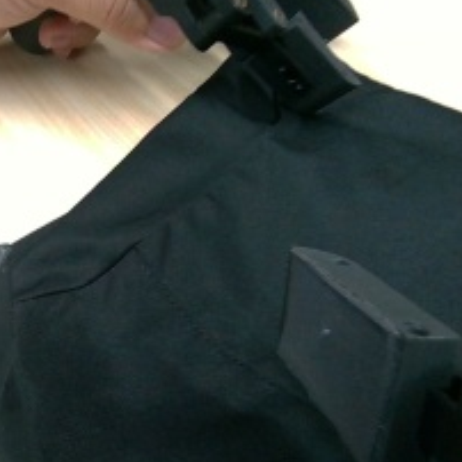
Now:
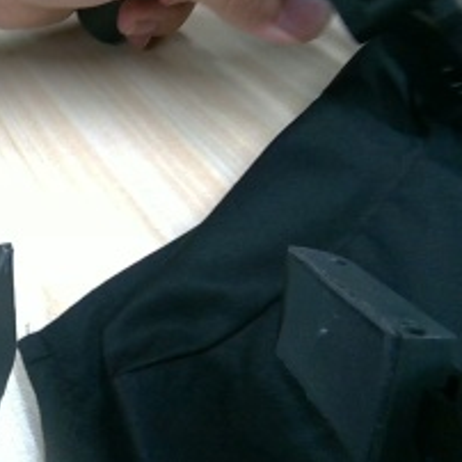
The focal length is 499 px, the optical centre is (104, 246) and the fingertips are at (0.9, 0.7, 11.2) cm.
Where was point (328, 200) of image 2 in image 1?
[189, 173]
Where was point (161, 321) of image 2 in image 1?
[49, 267]
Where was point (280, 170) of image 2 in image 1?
[152, 152]
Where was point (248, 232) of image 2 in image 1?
[124, 200]
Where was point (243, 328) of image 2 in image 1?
[108, 270]
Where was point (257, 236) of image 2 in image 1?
[130, 203]
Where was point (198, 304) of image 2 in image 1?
[78, 253]
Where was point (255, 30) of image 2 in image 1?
[133, 42]
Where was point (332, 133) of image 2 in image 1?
[196, 122]
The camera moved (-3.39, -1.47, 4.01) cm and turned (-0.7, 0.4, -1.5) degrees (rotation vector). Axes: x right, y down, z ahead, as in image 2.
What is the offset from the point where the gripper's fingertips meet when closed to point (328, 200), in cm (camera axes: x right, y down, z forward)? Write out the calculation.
Same point in image 1: (189, 173)
Lens distortion: small
Corrected for the turn = (189, 173) rotated by (0.7, -0.4, 1.5) degrees = (188, 169)
Disparity in x = 188 − 328 = -140 px
Pixels from centre = 188 − 104 = 84 px
Depth = (focal length × move right − pixels from centre × move ahead) ÷ disparity = (499 × (-3.39) − 84 × 4.01) ÷ (-140) = (-1691.61 − 336.84) ÷ (-140) = -2028.45 ÷ (-140) = 14.5 cm
Right of the camera = (x − centre x) × depth ÷ focal length = (328 − 104) × 14.5 ÷ 499 = 6.5 cm
Down from the camera = (y − centre y) × depth ÷ focal length = (200 − 246) × 14.5 ÷ 499 = -1.3 cm
From the fingertips = (right, down, depth) − fingertips = (6.5, -1.3, 14.5) − (0.9, 0.7, 11.2) = (5.6, -2.0, 3.3) cm
Between the fingers? no
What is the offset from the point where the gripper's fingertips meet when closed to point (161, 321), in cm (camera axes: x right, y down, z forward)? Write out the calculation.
Same point in image 1: (49, 267)
Lens distortion: small
Corrected for the turn = (49, 267) rotated by (0.7, -0.4, 1.5) degrees = (45, 259)
Disparity in x = 45 − 161 = -116 px
Pixels from centre = 45 − 104 = -59 px
Depth = (focal length × move right − pixels from centre × move ahead) ÷ disparity = (499 × (-3.39) − (-59) × 4.01) ÷ (-116) = (-1691.61 − (-236.59)) ÷ (-116) = -1455.02 ÷ (-116) = 12.5 cm
Right of the camera = (x − centre x) × depth ÷ focal length = (161 − 104) × 12.5 ÷ 499 = 1.4 cm
Down from the camera = (y − centre y) × depth ÷ focal length = (321 − 246) × 12.5 ÷ 499 = 1.9 cm
From the fingertips = (right, down, depth) − fingertips = (1.4, 1.9, 12.5) − (0.9, 0.7, 11.2) = (0.5, 1.2, 1.3) cm
Between the fingers? maybe
